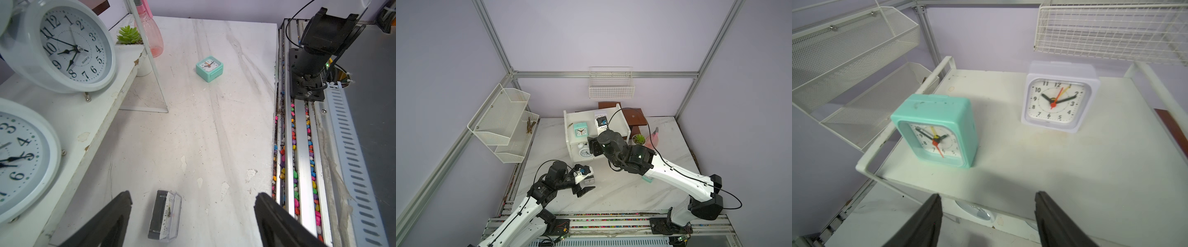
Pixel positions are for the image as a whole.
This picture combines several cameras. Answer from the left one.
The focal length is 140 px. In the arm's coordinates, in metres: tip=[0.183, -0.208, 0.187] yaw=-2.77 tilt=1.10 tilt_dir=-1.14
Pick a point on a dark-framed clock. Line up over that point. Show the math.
Dark-framed clock: at (165, 214)
Going straight down, the gripper lands at: (207, 218)
Error right in the image ≈ -0.057 m
Error up in the image ≈ 0.002 m
Image right, in the arm's axes = (cos(yaw), sin(yaw)) = (cos(-2.77), sin(-2.77)) = (-0.932, -0.363)
Image up, in the arm's axes = (-sin(yaw), cos(yaw)) = (0.363, -0.932)
Move = error right × image right + error up × image up = -0.057 × (-0.932, -0.363) + 0.002 × (0.363, -0.932) = (0.054, 0.019) m
Goal = tip + move = (0.183, -0.208) + (0.054, 0.019) = (0.237, -0.189) m
Length of the move = √(0.054² + 0.019²) = 0.057 m
Lined up to begin with (within 0.02 m)? 0.057 ≥ 0.02, so no
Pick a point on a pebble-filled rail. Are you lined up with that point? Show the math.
Pebble-filled rail: at (282, 149)
Going straight down, the gripper lands at: (207, 218)
Error right in the image ≈ 0.170 m
Error up in the image ≈ 0.116 m
Image right, in the arm's axes = (cos(yaw), sin(yaw)) = (cos(-2.77), sin(-2.77)) = (-0.932, -0.363)
Image up, in the arm's axes = (-sin(yaw), cos(yaw)) = (0.363, -0.932)
Move = error right × image right + error up × image up = 0.170 × (-0.932, -0.363) + 0.116 × (0.363, -0.932) = (-0.116, -0.170) m
Goal = tip + move = (0.183, -0.208) + (-0.116, -0.170) = (0.067, -0.378) m
Length of the move = √((-0.116)² + (-0.170)²) = 0.206 m
Lined up (within 0.02 m)? 0.206 ≥ 0.02, so no
